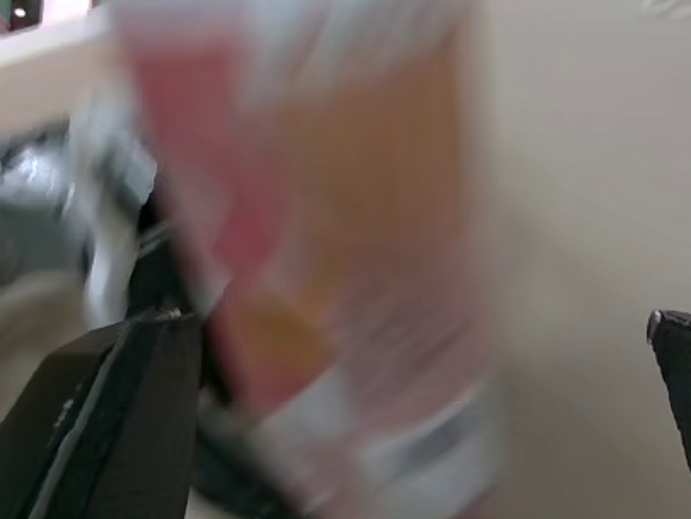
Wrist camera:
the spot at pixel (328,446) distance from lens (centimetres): 15
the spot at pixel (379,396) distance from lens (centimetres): 14
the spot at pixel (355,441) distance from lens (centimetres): 15
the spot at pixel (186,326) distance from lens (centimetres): 9
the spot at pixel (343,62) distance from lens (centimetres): 10
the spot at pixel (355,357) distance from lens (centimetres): 13
